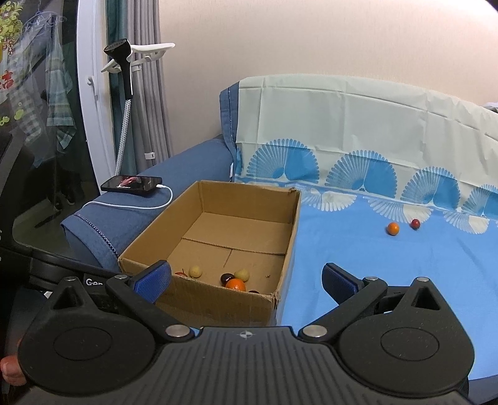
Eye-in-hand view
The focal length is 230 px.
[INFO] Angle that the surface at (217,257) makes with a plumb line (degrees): 87 deg
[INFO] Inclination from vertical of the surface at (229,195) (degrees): 4 deg
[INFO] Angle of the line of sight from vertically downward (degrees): 60 deg
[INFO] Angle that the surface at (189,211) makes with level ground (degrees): 89 deg
